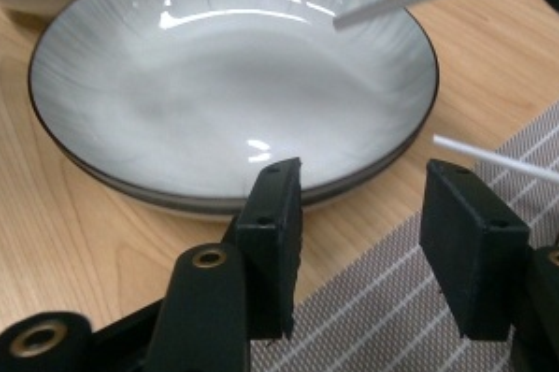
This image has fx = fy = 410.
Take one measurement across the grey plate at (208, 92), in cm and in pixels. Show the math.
Physical span ≈ 17.0 cm
Opposite edges: (35, 107), (434, 59)
Span in the image = √((434 − 35)² + (107 − 59)²) = 402 px
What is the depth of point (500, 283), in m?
0.074
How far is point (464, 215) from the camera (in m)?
0.080
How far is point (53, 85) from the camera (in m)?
0.170
